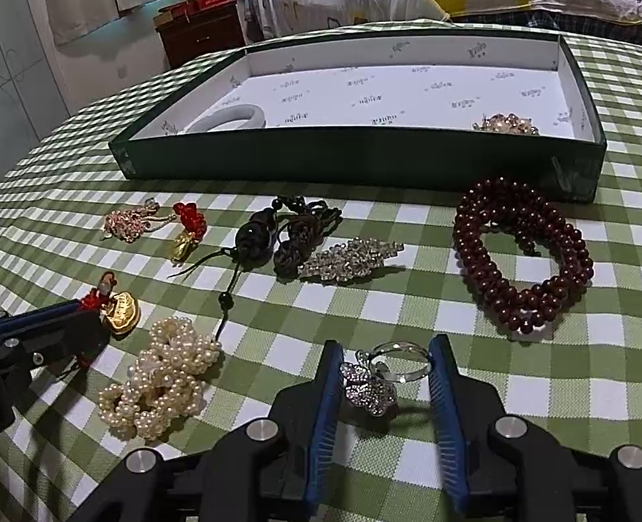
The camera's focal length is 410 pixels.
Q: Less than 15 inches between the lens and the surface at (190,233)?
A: Yes.
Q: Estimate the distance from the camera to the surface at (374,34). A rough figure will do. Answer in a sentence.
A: Its depth is about 13 inches.
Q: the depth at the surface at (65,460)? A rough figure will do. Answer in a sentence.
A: I'd say 5 inches.
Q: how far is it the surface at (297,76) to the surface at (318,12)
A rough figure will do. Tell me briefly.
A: About 30 inches.
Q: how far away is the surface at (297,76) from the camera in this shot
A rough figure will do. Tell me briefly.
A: Somewhere near 15 inches.
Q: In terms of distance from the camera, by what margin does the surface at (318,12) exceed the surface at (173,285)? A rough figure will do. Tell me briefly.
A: Estimated 30 inches.
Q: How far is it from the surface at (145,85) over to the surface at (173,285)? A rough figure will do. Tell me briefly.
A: Best guess: 20 inches.
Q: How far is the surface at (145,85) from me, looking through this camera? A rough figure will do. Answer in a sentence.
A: It's 22 inches away.
